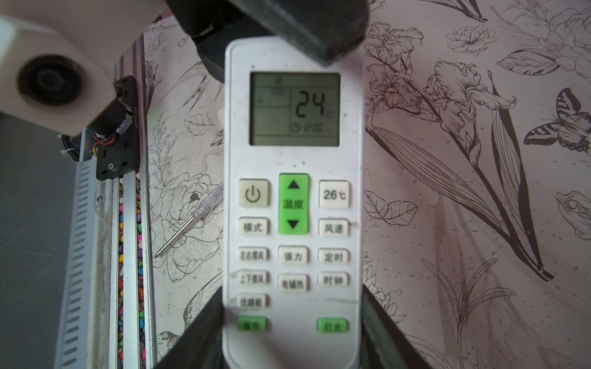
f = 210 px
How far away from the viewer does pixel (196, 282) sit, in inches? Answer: 10.5
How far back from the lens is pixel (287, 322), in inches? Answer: 3.2
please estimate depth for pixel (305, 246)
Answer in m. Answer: 0.080
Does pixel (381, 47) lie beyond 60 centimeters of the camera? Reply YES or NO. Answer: NO
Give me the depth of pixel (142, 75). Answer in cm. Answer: 41.8
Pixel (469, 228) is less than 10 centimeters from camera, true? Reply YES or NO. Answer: NO
